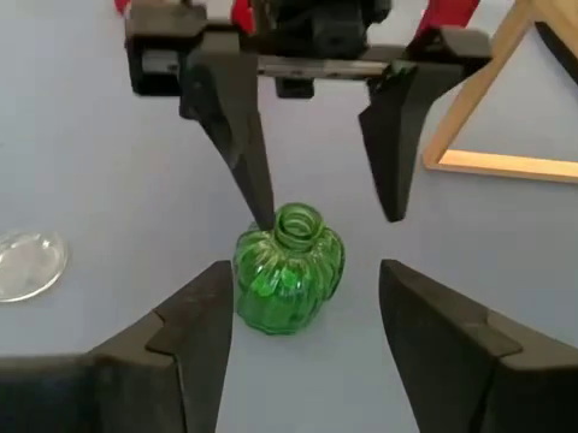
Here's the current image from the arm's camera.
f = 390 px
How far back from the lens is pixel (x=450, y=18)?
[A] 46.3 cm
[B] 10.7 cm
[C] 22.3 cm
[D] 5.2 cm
A

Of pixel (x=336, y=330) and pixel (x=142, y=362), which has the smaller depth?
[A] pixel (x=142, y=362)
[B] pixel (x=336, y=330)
A

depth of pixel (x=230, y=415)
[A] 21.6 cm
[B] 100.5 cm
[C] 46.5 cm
A

